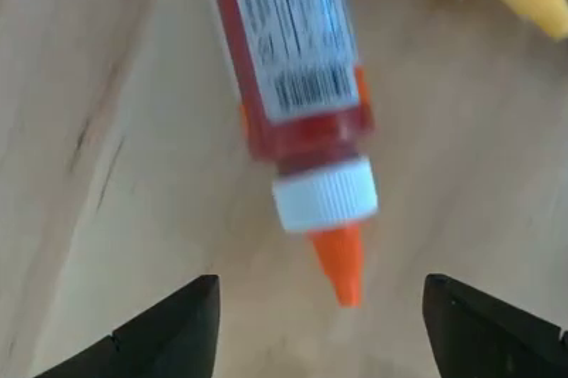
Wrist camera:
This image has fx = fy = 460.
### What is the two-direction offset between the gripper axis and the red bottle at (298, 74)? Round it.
1 centimetre left, 5 centimetres up.

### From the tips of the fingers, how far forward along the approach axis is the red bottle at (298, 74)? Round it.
2 centimetres.

